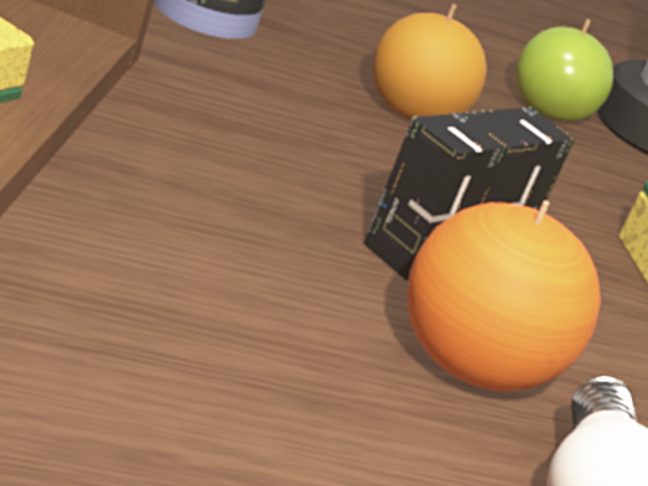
proximity winner the bulb at pixel (612, 472) vs the spot at (393, 215): The bulb at pixel (612, 472).
the bulb at pixel (612, 472) / the spot at (38, 129) distance: 295 mm.
the spot at (134, 288) depth: 574 mm.
